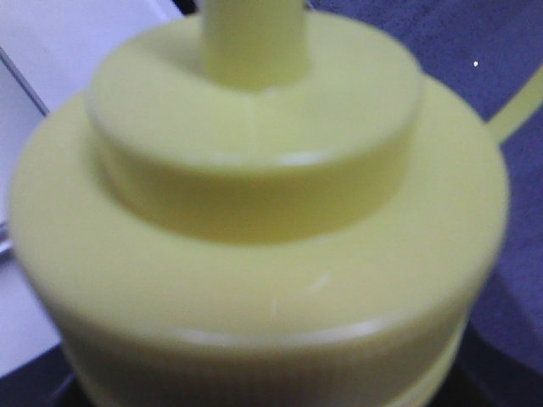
Where along the depth axis is the surface at (366, 347), counting from the camera?
Close to 5.8 centimetres.
Tell me how far into the scene the surface at (415, 93) sits, measured from the camera.
Estimated at 7.6 centimetres.
How far does the camera sit from the surface at (124, 123)?
That's 6.6 centimetres.
I'd like the distance from the camera to the surface at (200, 319).
5.6 centimetres, roughly.
what depth is the surface at (341, 80) at
I'd say 7.4 centimetres.
Taking depth into account, what's the distance between the surface at (341, 80) and the surface at (415, 93)?
It comes to 1.4 centimetres.
